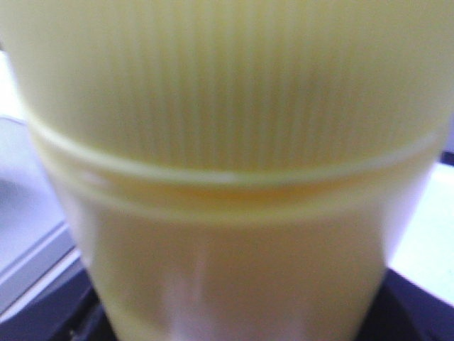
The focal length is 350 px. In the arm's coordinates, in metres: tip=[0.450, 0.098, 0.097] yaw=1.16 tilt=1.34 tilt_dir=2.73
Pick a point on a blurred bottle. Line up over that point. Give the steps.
Blurred bottle: at (227, 171)
Spot straight below the gripper: (233, 258)
Error right in the image: about -0.003 m
Error up in the image: about 0.022 m
Image right, in the arm's axes = (cos(yaw), sin(yaw)) = (cos(1.16), sin(1.16)) = (0.399, 0.917)
Image up, in the arm's axes = (-sin(yaw), cos(yaw)) = (-0.917, 0.399)
Move = error right * image right + error up * image up = -0.003 * (0.399, 0.917) + 0.022 * (-0.917, 0.399) = (-0.021, 0.006) m
Target = tip + move = (0.450, 0.098) + (-0.021, 0.006) = (0.429, 0.104) m
Length of the move = sqrt((-0.021)^2 + 0.006^2) = 0.022 m
Lined up to begin with (within 0.02 m)? 0.022 >= 0.02, so no
